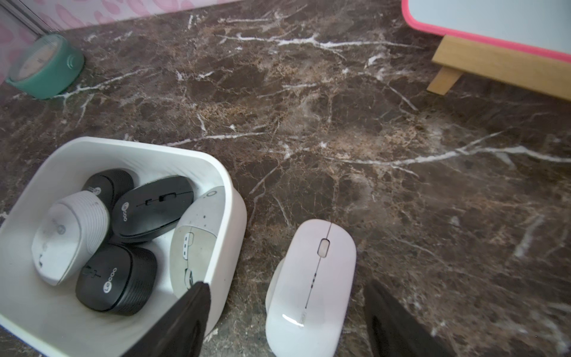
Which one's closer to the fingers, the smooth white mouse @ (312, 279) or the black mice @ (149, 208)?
The smooth white mouse

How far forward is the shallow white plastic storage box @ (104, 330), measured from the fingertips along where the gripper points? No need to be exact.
4 cm

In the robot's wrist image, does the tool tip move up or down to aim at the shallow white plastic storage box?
Down

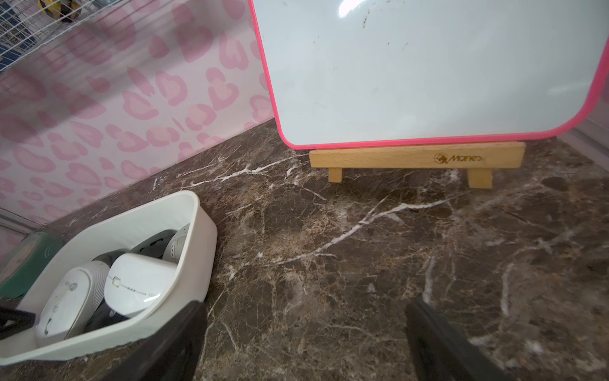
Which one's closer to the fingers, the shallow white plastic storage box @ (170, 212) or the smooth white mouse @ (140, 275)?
The smooth white mouse

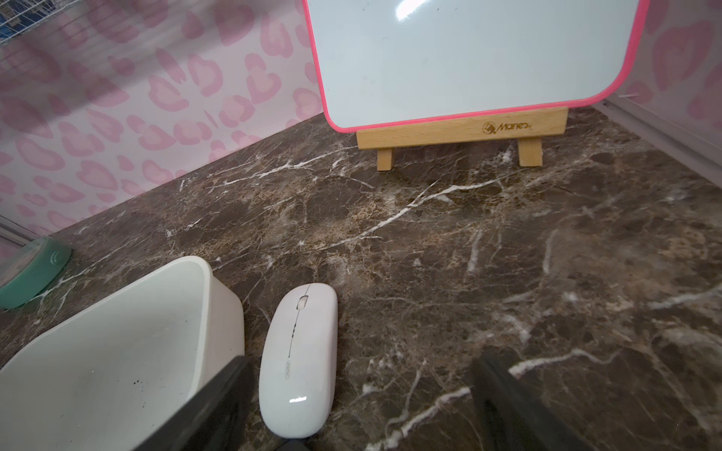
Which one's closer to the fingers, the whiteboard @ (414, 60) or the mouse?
The mouse

